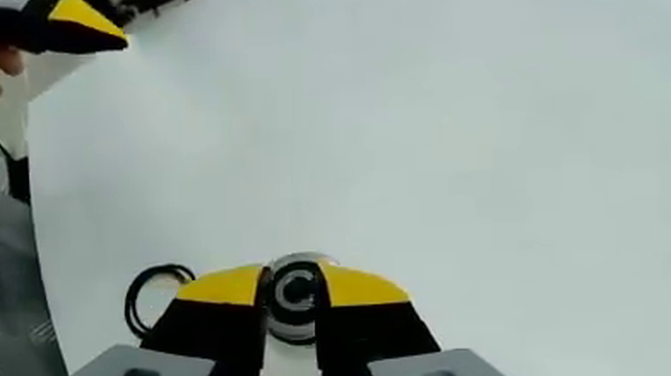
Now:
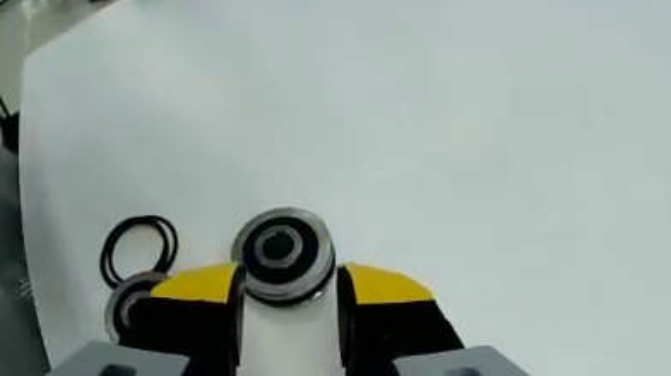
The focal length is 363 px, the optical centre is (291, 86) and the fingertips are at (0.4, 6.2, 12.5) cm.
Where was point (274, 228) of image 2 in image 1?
[293, 272]
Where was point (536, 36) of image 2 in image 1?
[529, 52]
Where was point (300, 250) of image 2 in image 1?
[314, 293]
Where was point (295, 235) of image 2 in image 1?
[310, 278]
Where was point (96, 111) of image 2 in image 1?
[103, 158]
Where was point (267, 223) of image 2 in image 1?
[286, 267]
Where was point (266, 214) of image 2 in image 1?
[283, 260]
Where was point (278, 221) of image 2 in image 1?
[295, 266]
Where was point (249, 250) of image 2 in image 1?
[270, 292]
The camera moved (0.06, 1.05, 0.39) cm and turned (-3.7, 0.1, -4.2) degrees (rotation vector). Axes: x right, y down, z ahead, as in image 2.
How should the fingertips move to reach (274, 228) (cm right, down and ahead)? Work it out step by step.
Same point in image 1: (293, 272)
Lens distortion: too large to triangulate
Depth by eye: about 14.2 cm
Right of the camera: about -0.7 cm
Down from the camera: about 5.9 cm
From the fingertips = (right, down, depth) - fingertips = (-0.7, 5.9, 14.2) - (0.4, 6.2, 12.5) = (-1.1, -0.3, 1.7) cm
Between the fingers? no
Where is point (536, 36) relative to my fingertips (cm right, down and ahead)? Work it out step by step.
Same point in image 1: (529, 52)
Lens distortion: too large to triangulate
Depth by eye: about 23.5 cm
Right of the camera: about 19.1 cm
Down from the camera: about -3.9 cm
From the fingertips = (right, down, depth) - fingertips = (19.1, -3.9, 23.5) - (0.4, 6.2, 12.5) = (18.7, -10.1, 11.0) cm
Between the fingers? no
